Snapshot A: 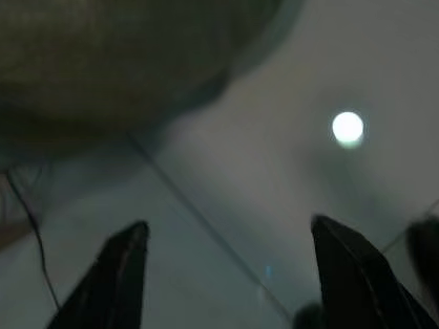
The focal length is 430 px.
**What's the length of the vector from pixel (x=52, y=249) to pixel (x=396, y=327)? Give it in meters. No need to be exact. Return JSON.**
{"value_m": 0.68}

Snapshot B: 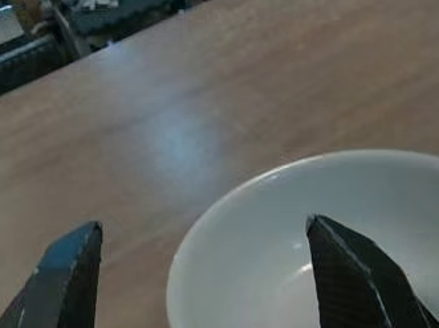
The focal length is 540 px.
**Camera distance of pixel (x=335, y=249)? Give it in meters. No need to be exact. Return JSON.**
{"value_m": 0.10}

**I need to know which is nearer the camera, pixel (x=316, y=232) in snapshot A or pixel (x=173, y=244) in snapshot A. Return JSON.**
{"value": "pixel (x=316, y=232) in snapshot A"}

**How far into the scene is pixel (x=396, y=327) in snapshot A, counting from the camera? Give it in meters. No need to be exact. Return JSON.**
{"value_m": 0.08}

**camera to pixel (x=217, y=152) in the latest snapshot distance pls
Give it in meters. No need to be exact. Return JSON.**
{"value_m": 0.43}

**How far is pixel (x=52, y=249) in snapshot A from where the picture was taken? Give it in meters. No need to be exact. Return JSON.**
{"value_m": 0.68}

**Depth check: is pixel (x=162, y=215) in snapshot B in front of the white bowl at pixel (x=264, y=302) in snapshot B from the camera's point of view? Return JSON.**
{"value": false}

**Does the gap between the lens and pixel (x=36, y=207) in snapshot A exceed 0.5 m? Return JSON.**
{"value": true}

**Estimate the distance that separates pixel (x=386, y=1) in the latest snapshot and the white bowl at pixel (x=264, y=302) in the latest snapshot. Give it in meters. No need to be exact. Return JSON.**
{"value_m": 0.41}

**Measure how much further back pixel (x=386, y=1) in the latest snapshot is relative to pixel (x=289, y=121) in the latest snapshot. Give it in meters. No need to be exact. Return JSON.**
{"value_m": 0.14}

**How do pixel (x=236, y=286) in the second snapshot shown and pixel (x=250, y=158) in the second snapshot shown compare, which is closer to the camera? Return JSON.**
{"value": "pixel (x=236, y=286) in the second snapshot shown"}

